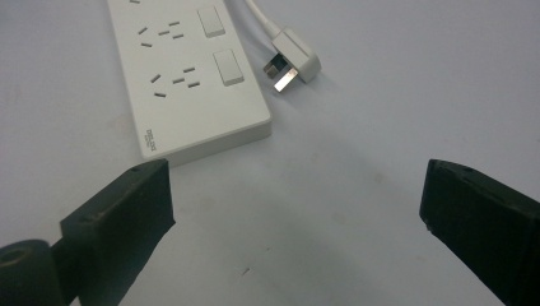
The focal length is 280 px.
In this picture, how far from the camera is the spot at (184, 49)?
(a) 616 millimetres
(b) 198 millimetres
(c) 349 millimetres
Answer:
b
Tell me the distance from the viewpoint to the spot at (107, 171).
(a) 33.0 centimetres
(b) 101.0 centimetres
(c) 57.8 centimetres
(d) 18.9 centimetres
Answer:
d
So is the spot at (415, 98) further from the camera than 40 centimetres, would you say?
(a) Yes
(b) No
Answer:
b
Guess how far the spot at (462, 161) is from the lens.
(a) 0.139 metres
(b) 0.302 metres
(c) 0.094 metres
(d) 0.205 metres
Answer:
d
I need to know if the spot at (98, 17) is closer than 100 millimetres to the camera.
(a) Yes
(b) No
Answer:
b
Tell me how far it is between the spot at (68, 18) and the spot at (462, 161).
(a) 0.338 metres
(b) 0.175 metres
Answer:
a
